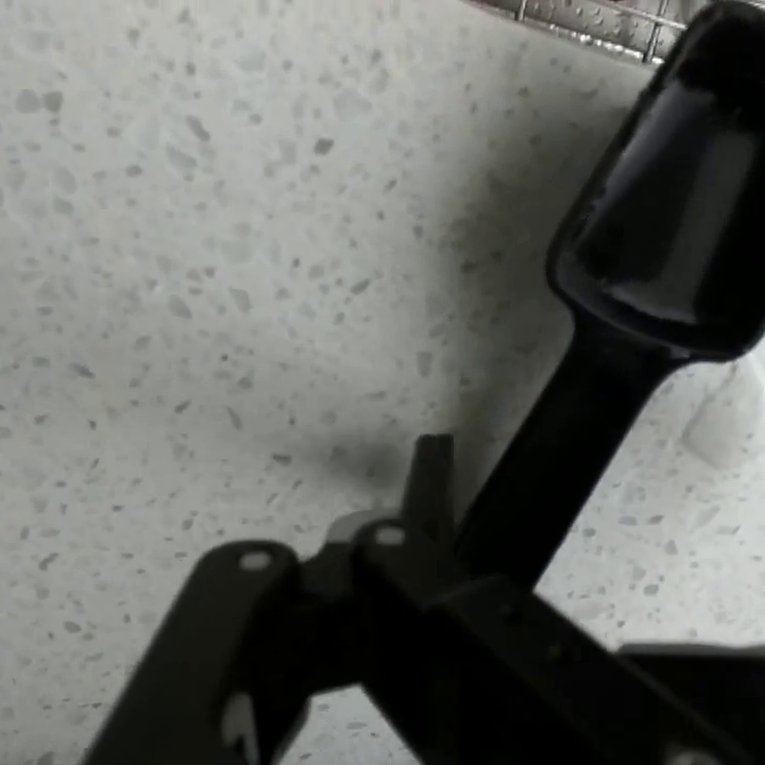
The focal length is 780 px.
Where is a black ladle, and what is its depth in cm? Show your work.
Pixel: (715, 213)
Edges: (550, 244), (743, 355)
Size in pixels = sqrt((743 - 550)^2 + (355 - 244)^2) = 223 px
Actual size ≈ 4.1 cm
Depth = focal length * actual size / size in pixels = 780 * 4.1 / 223 = 14.3 cm
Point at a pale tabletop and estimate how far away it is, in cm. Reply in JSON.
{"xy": [73, 320], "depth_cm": 14.8}
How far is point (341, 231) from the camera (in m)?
0.149
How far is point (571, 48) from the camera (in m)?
0.144
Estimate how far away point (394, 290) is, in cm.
15.5
